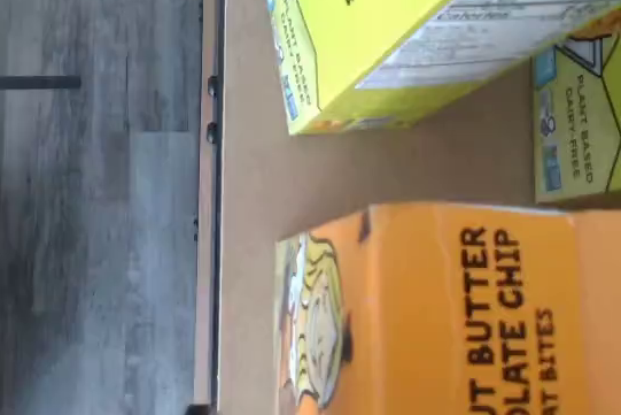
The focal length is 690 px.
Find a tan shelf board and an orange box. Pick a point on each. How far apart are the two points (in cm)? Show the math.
Tan shelf board: pixel (254, 197), depth ≈ 26.6 cm
Orange box: pixel (460, 313), depth ≈ 11.4 cm
Gap across the image ≈ 3.7 cm
Depth gap = 26.6 − 11.4 = 15.2 cm
Total distance = √(gap across the image² + depth gap²) = √(3.7² + 15.2²) = 15.6 cm
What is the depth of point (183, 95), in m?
1.011
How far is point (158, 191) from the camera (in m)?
0.982
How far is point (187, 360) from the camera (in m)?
0.944
